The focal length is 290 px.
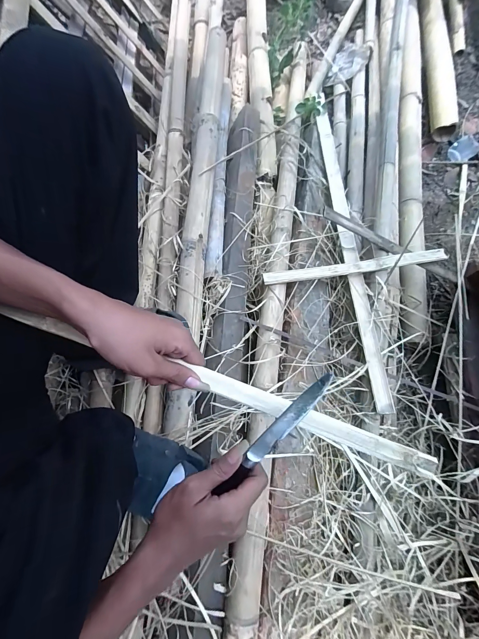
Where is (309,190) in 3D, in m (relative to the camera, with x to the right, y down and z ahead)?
(0.190, -0.348, 0.788)

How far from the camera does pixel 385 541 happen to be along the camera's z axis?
50.9 centimetres

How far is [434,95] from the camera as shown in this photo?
1.049 m

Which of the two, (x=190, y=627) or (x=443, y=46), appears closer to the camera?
(x=190, y=627)

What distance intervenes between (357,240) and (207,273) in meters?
0.403

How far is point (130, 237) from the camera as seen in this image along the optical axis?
37.8cm

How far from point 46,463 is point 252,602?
37.6 cm

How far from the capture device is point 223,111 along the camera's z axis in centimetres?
83.0

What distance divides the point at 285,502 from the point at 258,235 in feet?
1.827

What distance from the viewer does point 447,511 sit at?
0.626 m

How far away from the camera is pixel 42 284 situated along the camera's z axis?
25.2 cm

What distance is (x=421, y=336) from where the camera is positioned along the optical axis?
0.781 m

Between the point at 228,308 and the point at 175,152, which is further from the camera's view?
the point at 175,152

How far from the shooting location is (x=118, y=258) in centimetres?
40.3

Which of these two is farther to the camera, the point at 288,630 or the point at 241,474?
the point at 288,630

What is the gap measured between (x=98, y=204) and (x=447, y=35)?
1458mm

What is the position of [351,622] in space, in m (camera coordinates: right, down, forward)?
(0.177, 0.478, 0.462)

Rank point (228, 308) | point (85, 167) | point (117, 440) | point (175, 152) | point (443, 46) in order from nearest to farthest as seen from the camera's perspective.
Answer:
point (85, 167)
point (117, 440)
point (228, 308)
point (175, 152)
point (443, 46)

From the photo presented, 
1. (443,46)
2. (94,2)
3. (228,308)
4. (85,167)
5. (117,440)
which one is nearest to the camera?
(85,167)

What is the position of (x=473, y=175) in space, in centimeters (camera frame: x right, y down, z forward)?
(79.9, -49.3, 100.0)

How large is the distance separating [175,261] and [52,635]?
54.7cm

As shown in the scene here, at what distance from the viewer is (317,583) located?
1.521 feet

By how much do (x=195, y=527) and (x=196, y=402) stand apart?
0.853ft
